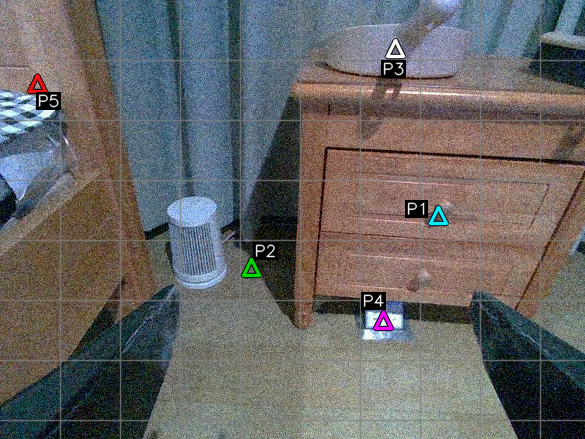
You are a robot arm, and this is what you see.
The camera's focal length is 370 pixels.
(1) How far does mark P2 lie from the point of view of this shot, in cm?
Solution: 94.2
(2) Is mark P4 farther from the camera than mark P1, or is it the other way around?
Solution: mark P4
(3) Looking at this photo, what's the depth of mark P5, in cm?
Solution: 45.4
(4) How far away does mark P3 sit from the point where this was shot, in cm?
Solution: 49.4
